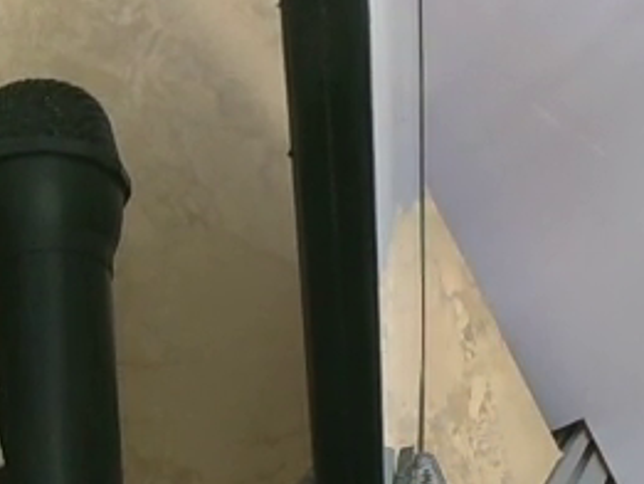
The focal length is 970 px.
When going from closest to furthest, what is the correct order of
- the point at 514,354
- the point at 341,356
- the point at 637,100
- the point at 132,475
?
1. the point at 341,356
2. the point at 132,475
3. the point at 637,100
4. the point at 514,354

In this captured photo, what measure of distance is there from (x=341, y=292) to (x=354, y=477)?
18 mm

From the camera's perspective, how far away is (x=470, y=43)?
674 mm

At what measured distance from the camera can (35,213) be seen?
0.942ft

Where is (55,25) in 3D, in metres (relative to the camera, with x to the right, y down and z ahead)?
(-0.103, -0.083, 0.397)

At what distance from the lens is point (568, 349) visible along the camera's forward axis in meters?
0.682

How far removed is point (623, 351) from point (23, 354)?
0.494 m

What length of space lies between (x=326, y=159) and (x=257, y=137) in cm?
41.7

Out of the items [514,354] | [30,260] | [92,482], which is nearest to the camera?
[92,482]

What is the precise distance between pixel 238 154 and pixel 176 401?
0.153 meters

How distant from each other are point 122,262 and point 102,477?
11.3 cm

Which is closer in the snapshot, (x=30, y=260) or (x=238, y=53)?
(x=30, y=260)

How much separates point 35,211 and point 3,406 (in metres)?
0.057

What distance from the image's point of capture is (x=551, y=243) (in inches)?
26.54

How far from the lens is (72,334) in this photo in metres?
0.279

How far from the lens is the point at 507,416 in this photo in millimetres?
597

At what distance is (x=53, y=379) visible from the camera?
270mm

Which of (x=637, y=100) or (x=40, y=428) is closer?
(x=40, y=428)

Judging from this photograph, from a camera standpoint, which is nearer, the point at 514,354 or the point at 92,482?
the point at 92,482

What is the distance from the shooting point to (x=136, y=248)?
1.227 ft

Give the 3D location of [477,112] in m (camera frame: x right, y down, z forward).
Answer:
(0.111, -0.091, 0.681)

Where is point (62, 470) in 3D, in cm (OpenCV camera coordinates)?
(-6.8, 6.1, 25.9)

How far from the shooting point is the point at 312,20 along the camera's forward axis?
0.234ft
